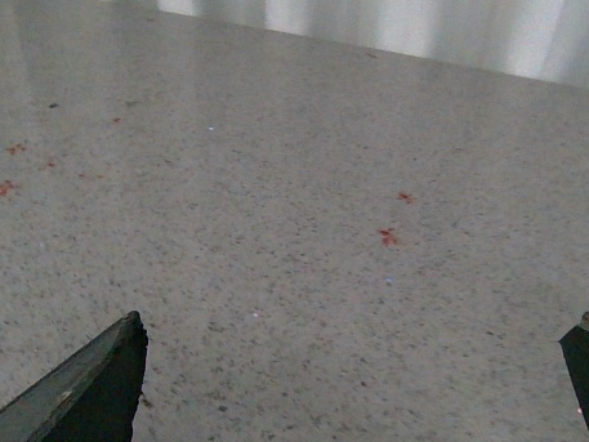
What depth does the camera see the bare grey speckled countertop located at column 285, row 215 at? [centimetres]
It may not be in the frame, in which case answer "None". 33.7 cm.
